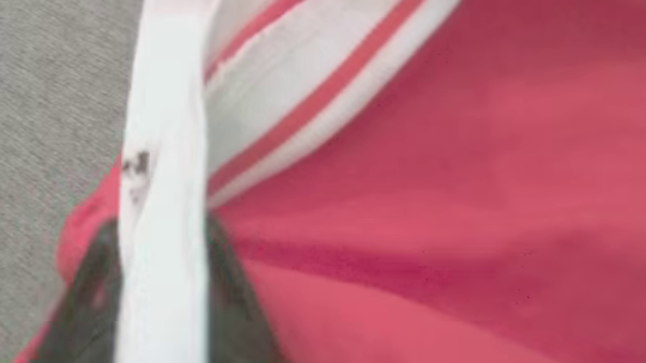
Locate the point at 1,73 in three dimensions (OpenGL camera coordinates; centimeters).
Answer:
(-10.7, 3.7, -18.1)

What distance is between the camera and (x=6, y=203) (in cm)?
16.2

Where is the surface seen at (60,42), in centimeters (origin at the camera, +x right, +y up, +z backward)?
(-8.5, 4.7, -18.2)

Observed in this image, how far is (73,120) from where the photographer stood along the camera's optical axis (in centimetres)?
17.0

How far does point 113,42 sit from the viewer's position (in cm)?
17.8

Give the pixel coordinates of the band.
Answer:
[161, 103]

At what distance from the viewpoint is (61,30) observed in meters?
0.18

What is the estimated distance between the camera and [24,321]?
0.488ft

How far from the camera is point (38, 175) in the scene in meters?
0.16

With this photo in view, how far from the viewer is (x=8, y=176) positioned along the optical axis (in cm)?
16.6

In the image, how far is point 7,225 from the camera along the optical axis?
15.9 centimetres
